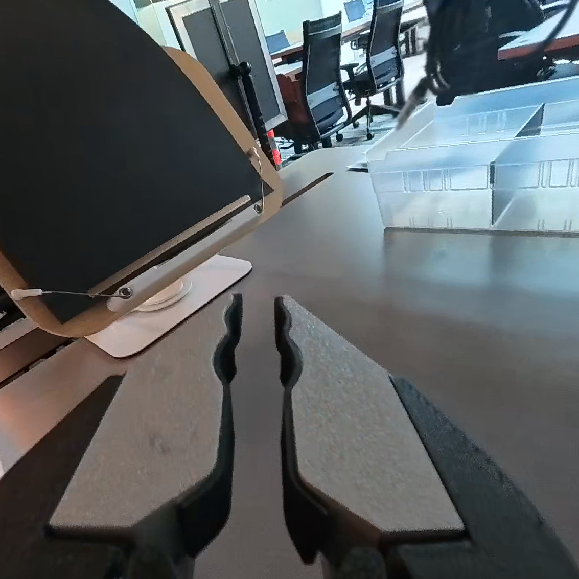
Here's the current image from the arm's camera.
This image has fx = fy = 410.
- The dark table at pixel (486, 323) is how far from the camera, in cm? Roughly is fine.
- Looks like 37 cm.
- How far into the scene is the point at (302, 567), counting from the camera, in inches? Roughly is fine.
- Maybe 9 in.
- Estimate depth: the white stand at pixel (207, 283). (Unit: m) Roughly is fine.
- It's 0.56 m away.
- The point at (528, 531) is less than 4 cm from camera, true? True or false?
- false
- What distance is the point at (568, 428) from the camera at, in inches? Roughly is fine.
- The camera is 10 in from the point at (568, 428).
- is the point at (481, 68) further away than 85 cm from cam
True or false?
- true
